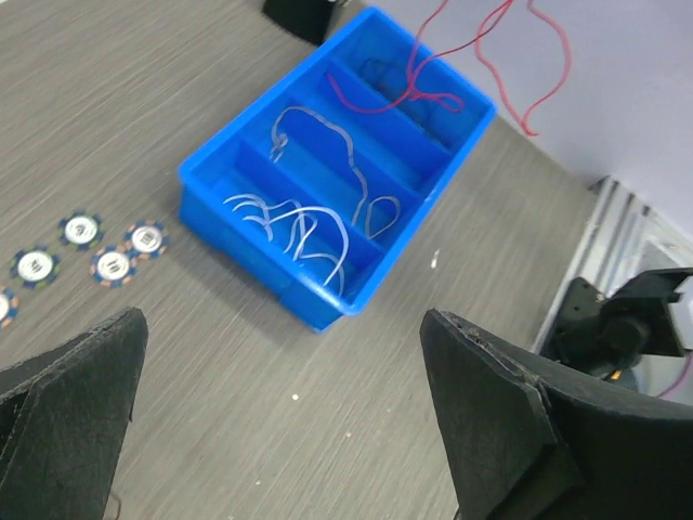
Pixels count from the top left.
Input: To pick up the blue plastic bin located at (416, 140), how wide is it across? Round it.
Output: 20 cm
